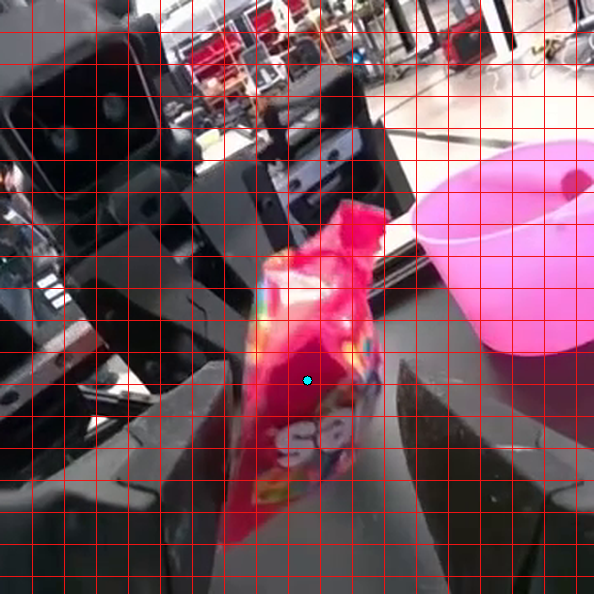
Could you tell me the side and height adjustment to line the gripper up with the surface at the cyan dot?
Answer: Left by 0.3cm, up by 0.6cm
